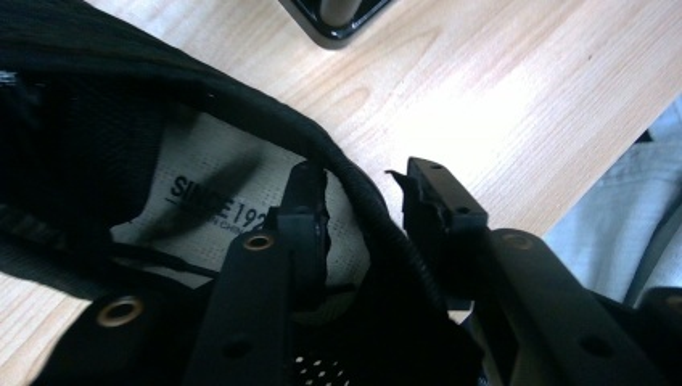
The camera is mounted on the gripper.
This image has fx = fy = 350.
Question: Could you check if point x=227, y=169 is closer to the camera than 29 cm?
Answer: yes

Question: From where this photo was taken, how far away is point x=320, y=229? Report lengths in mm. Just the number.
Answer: 83

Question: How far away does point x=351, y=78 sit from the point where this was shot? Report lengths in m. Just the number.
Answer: 0.172

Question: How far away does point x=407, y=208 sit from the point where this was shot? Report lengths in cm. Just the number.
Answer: 11.6

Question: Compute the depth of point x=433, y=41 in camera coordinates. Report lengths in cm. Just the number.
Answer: 17.9

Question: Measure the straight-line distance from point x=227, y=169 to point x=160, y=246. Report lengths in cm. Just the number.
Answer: 4.6

